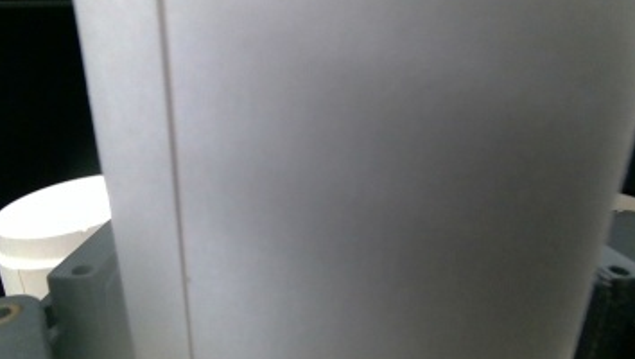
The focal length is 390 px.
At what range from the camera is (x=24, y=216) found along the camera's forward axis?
137 mm

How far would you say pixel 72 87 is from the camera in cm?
106.9

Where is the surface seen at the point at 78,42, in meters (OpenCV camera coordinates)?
(-0.673, -0.386, 1.060)

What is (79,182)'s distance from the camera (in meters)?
0.169

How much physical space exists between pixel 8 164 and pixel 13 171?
23 mm

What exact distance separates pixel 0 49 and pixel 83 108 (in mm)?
233

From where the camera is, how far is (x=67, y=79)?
1.056 m

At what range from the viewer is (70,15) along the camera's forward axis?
1035mm

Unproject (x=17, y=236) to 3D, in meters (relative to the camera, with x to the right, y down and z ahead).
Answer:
(-0.101, 0.019, 0.124)

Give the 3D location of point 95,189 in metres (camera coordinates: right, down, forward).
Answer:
(-0.095, 0.004, 0.161)

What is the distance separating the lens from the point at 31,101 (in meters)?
0.997

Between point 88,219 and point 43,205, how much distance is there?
0.094ft

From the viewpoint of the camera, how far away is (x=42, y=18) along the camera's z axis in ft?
3.237

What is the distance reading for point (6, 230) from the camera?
0.127 meters

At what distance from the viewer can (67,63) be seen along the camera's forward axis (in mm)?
1049
